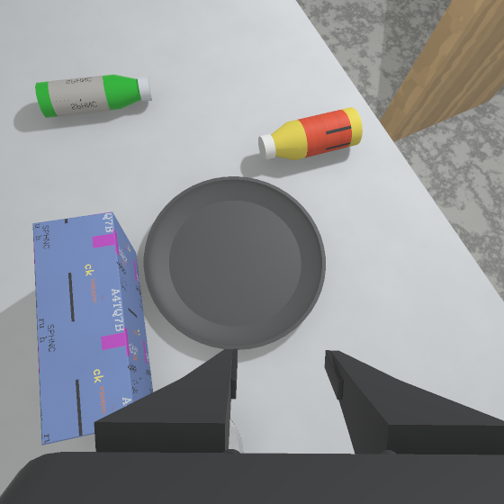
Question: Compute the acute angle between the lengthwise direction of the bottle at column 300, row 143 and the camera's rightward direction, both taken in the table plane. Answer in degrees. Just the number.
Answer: 18

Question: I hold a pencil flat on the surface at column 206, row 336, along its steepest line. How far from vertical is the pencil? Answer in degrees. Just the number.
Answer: 58

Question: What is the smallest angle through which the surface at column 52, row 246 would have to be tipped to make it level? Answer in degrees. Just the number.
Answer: 0

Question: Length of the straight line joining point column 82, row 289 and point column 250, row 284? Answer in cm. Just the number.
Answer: 19.4

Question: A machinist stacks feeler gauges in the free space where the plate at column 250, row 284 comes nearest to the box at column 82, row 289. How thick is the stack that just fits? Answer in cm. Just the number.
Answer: 0.8

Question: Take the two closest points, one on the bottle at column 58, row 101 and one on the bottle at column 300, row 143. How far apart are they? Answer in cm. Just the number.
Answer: 15.0

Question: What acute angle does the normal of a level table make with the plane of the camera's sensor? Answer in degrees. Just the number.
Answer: 70

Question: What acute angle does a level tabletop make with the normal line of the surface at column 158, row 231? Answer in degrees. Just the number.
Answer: 57

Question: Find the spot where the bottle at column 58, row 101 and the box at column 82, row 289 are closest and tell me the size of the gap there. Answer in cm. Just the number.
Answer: 19.4

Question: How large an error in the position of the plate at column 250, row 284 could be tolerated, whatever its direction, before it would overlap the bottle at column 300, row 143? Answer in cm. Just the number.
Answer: 2.8

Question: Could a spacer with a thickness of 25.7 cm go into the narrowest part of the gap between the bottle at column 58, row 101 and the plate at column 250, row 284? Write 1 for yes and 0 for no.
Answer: 0

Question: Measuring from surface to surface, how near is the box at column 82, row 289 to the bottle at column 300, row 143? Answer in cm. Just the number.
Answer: 19.5

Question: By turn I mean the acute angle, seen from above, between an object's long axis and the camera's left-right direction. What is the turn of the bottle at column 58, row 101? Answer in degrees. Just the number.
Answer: 12

